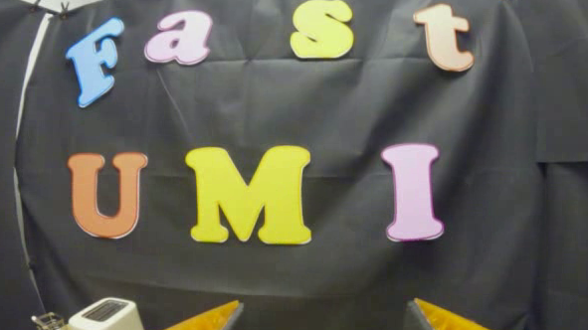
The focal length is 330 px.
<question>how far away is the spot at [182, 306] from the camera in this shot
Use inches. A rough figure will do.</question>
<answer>Around 34 in</answer>
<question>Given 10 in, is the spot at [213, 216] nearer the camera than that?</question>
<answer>No</answer>
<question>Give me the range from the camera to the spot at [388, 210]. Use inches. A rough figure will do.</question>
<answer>Around 33 in</answer>
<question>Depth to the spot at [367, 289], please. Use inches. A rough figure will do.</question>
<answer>Around 33 in</answer>
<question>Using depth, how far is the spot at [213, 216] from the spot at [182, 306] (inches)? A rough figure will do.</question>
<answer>Around 14 in</answer>
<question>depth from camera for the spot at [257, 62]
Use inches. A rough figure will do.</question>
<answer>Around 36 in</answer>
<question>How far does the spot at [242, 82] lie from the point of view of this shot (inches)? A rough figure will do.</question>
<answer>Around 36 in</answer>
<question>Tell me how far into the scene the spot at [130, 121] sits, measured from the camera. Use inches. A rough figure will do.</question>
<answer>Around 36 in</answer>
